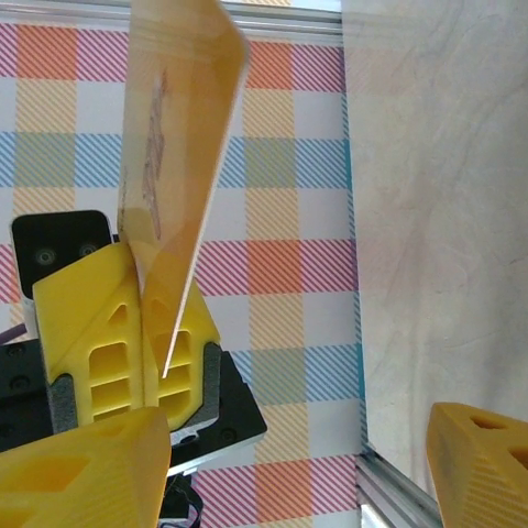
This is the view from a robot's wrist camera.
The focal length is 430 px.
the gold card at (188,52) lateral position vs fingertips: Left: 1.7 cm.
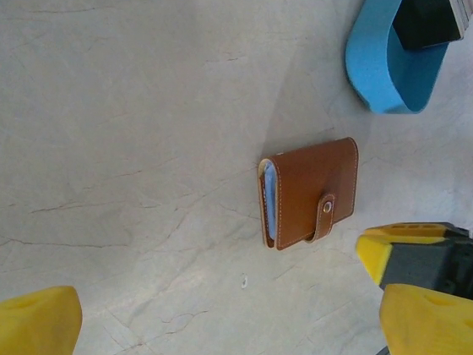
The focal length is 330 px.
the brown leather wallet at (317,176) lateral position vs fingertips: Right: 7.3 cm.
